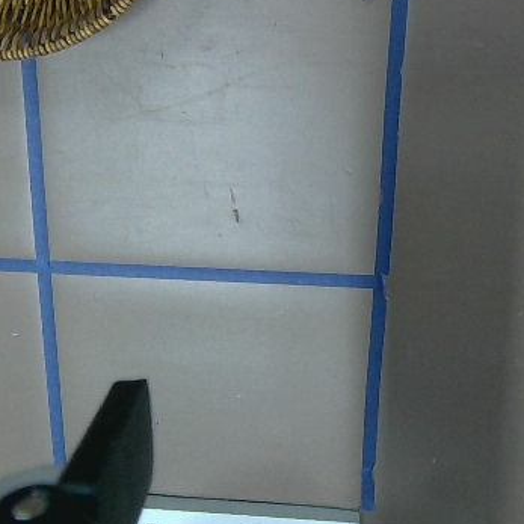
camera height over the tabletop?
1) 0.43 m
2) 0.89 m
1)
